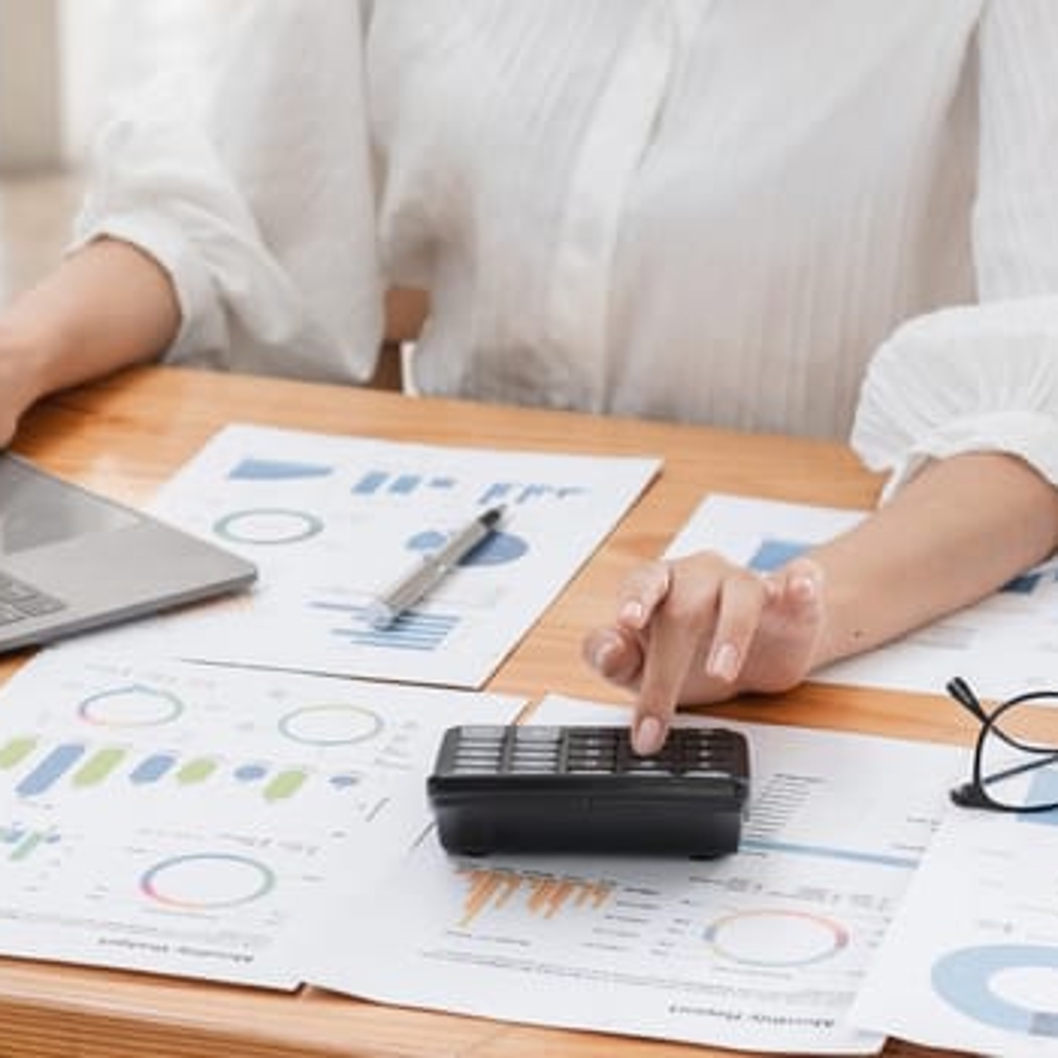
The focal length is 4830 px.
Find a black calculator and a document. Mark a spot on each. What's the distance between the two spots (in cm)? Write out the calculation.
Black calculator: pixel (587, 790), depth ≈ 192.2 cm
Document: pixel (143, 820), depth ≈ 197.2 cm
Gap in the image plane ≈ 18.0 cm
Depth gap = 197.2 − 192.2 = 5.0 cm
Straight-line distance = √(gap in the image plane² + depth gap²) = √(18.0² + 5.0²) = 18.7 cm
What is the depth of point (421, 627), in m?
2.17
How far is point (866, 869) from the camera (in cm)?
192.4
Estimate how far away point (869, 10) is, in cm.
253.3
